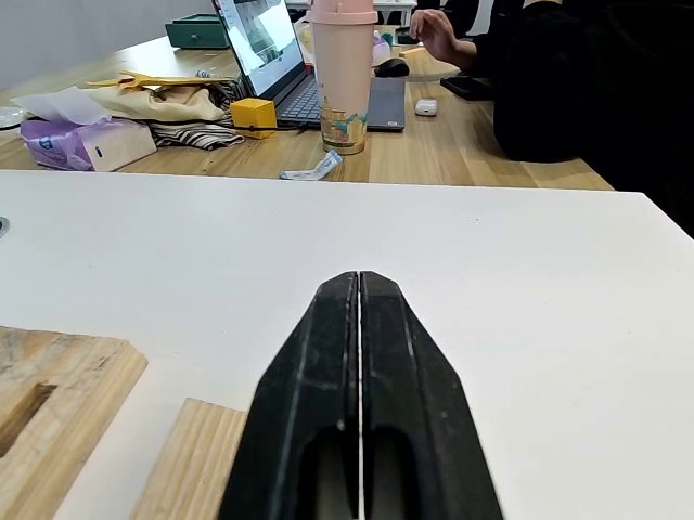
The tissue pack at <76, 144> has a width of 5.6 cm.
The cup at <344, 65> appears at a camera distance of 41.3 cm.
The camera sees the tissue pack at <76, 144> at a depth of 40.2 cm.
